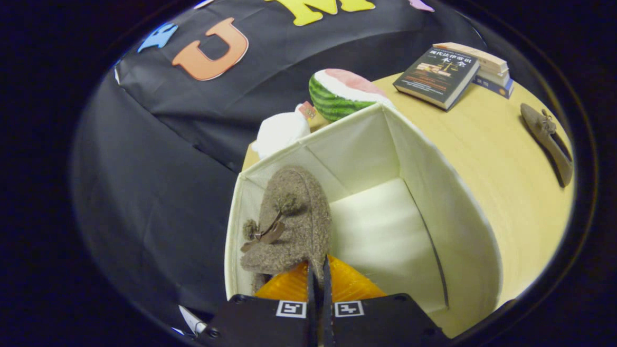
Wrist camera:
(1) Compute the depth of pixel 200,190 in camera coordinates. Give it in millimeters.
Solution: 714
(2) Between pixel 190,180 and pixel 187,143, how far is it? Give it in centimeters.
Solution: 21.7
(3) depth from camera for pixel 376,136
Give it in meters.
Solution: 0.177
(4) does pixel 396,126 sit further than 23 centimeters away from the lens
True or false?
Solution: false
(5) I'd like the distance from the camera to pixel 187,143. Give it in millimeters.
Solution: 689
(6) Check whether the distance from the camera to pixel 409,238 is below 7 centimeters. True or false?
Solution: false
